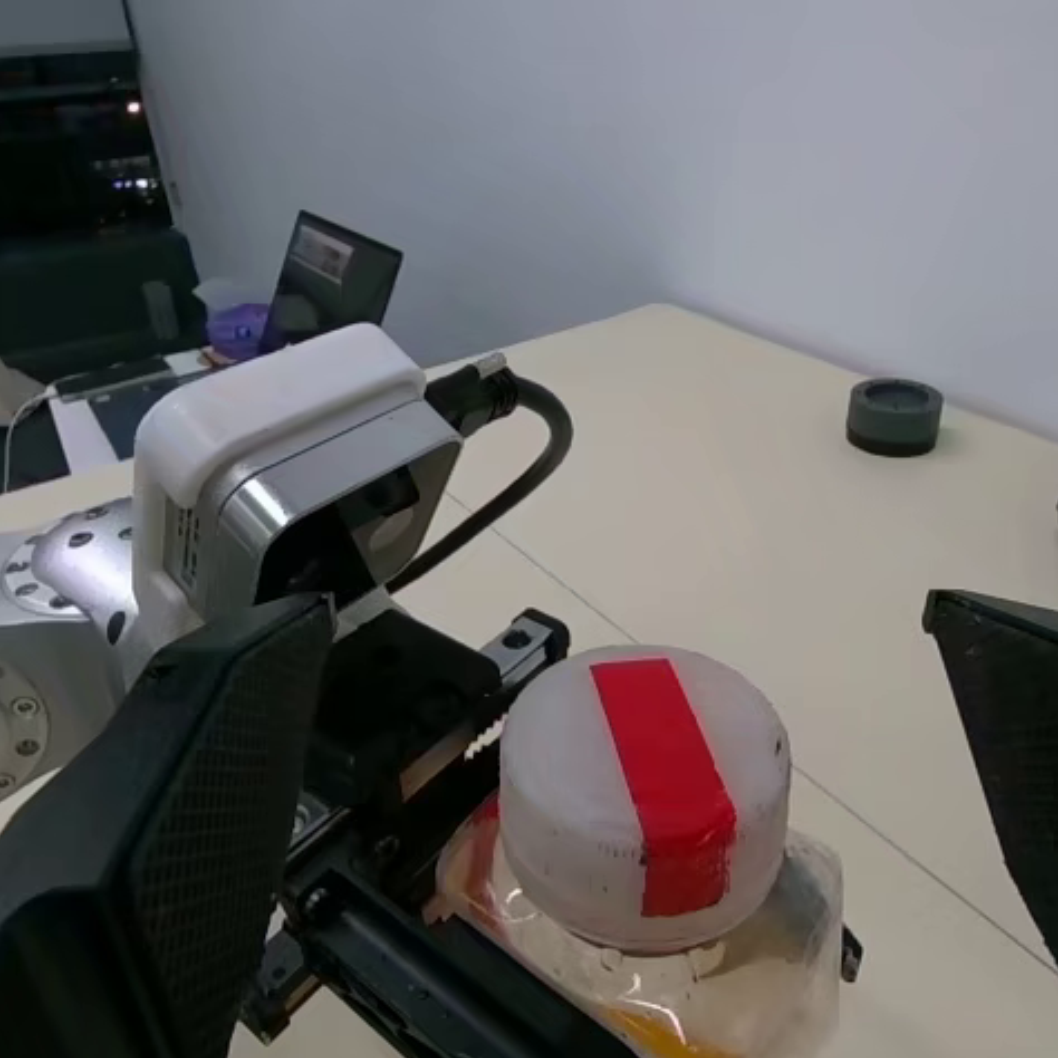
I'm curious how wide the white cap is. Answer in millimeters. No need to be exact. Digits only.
39
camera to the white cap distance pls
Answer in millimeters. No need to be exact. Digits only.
116
